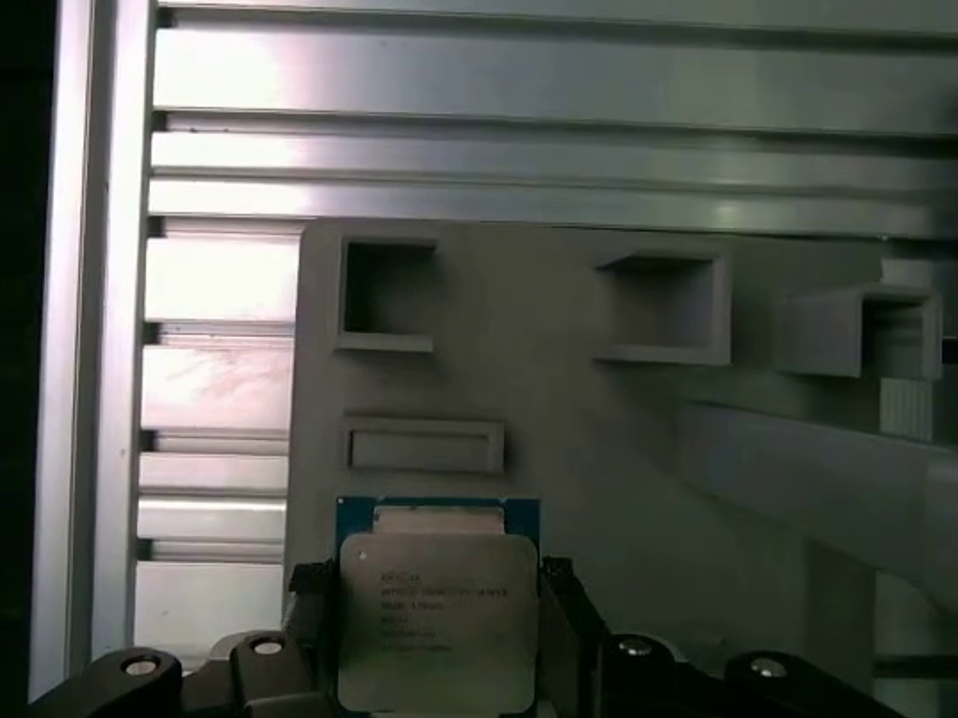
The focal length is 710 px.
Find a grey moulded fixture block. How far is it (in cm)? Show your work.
Position in the image: (876, 328)
Edge pixels: (857, 377), (861, 285)
Apparent size = √((861 - 857)² + (377 - 285)²) = 92 px
Actual size ≈ 2.9 cm
Distance = focal length · actual size / apparent size = 710 · 2.9 / 92 = 22.4 cm
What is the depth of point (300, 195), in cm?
26.6
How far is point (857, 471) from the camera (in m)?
0.16
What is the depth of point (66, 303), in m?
0.26
